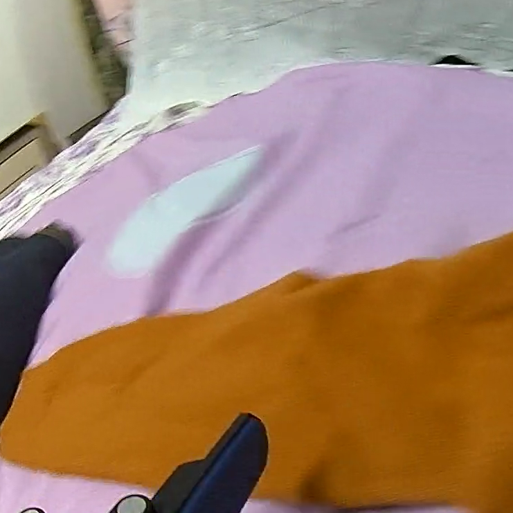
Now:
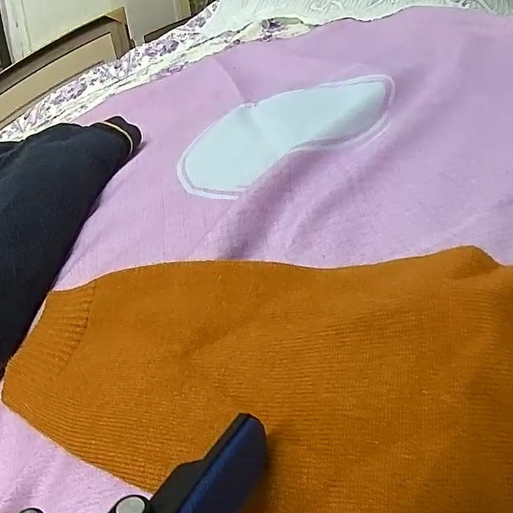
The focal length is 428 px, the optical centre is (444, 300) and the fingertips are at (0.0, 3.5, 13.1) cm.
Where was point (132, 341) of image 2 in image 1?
[87, 389]
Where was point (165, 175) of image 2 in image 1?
[97, 266]
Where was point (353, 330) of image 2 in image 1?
[226, 349]
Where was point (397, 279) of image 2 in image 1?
[251, 306]
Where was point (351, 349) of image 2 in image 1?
[224, 360]
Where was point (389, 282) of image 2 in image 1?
[246, 309]
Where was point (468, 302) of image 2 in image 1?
[292, 314]
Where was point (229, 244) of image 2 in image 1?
[149, 306]
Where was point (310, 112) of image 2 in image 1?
[202, 191]
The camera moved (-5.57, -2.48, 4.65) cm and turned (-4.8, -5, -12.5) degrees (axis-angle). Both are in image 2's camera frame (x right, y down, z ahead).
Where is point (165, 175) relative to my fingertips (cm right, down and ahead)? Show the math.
Match in image 1: (97, 266)
Lens distortion: too large to triangulate
Depth by eye ≈ 24.0 cm
Right of the camera ≈ -19.3 cm
Down from the camera ≈ -8.6 cm
From the fingertips = (right, down, depth) - fingertips = (-19.3, -8.6, 24.0) - (0.0, 3.5, 13.1) = (-19.3, -12.1, 10.9) cm
Between the fingers? no
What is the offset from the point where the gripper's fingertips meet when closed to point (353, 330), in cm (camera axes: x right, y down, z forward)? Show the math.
Match in image 1: (226, 349)
Lens distortion: too large to triangulate
Depth by eye ≈ 14.0 cm
Right of the camera = (x - centre x) * depth / focal length = (353 - 444) * 14.0 / 428 = -3.0 cm
Down from the camera = (y - centre y) * depth / focal length = (330 - 300) * 14.0 / 428 = 1.0 cm
From the fingertips = (right, down, depth) - fingertips = (-3.0, 1.0, 14.0) - (0.0, 3.5, 13.1) = (-3.0, -2.5, 0.9) cm
Between the fingers? no
